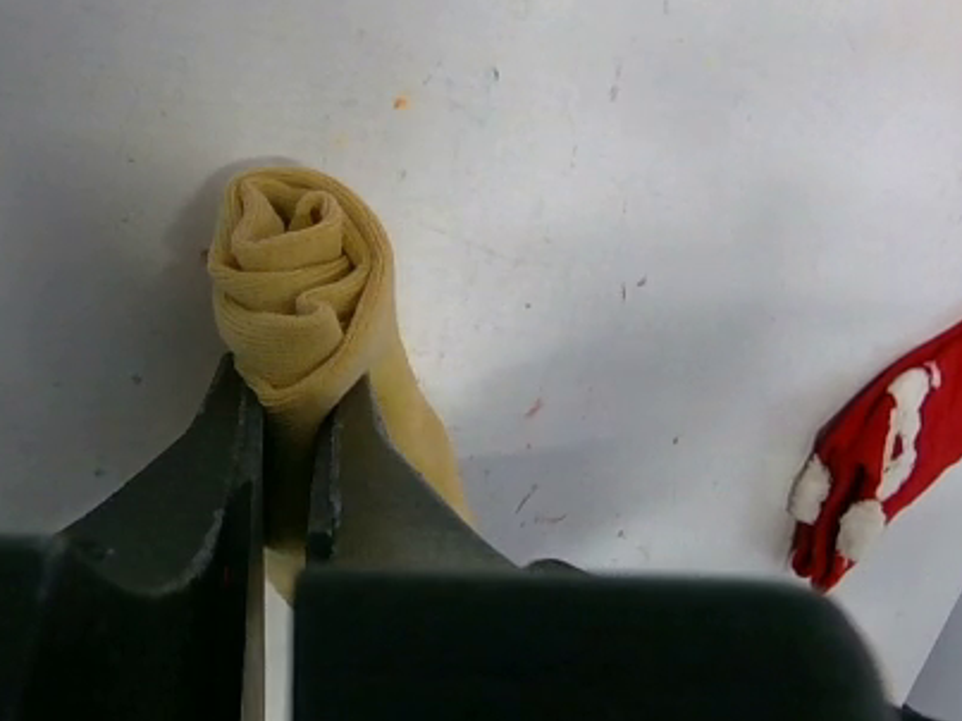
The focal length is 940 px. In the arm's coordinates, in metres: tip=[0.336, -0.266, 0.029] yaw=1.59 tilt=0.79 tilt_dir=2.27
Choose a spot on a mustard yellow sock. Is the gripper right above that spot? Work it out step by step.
Mustard yellow sock: pixel (304, 275)
Where the gripper would land: (248, 337)
Offset right in the image ≈ -0.008 m, ignoring height (the point only appears right of the landing spot because of the viewpoint)
Offset up in the image ≈ 0.024 m
Image right, in the arm's axes = (cos(yaw), sin(yaw)) = (cos(1.59), sin(1.59)) = (-0.019, 1.000)
Image up, in the arm's axes = (-sin(yaw), cos(yaw)) = (-1.000, -0.019)
Move = offset right × image right + offset up × image up = -0.008 × (-0.019, 1.000) + 0.024 × (-1.000, -0.019) = (-0.024, -0.008) m
Goal = tip + move = (0.336, -0.266) + (-0.024, -0.008) = (0.312, -0.274) m
Length of the move = √((-0.024)² + (-0.008)²) = 0.025 m
Lined up (within 0.02 m)? 0.025 ≥ 0.02, so no
